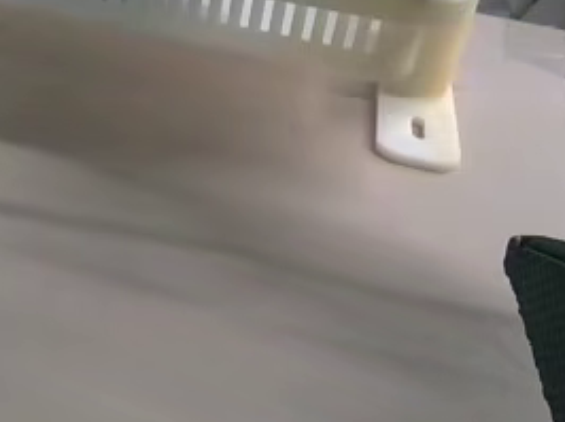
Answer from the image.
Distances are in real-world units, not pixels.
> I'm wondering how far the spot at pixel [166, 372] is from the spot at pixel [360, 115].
23.1 cm.
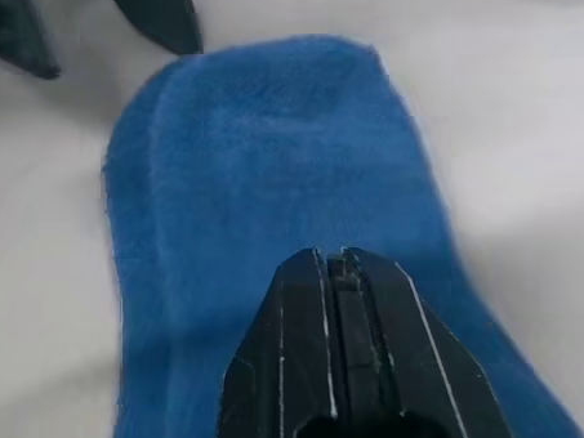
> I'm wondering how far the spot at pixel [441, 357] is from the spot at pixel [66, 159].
13.0 cm.
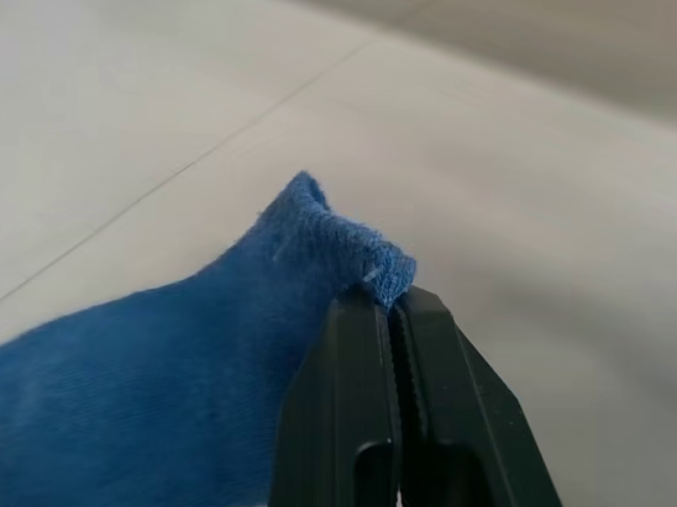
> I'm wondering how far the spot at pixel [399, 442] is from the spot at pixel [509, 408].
1.6 cm.
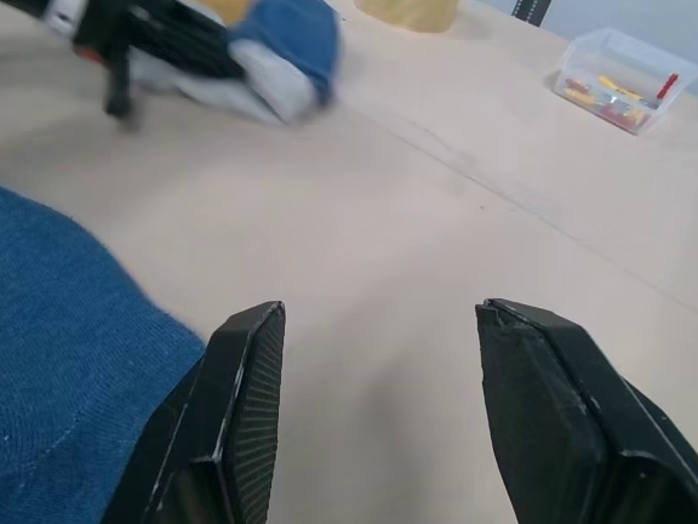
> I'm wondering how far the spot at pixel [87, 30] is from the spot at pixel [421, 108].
22.9 cm.
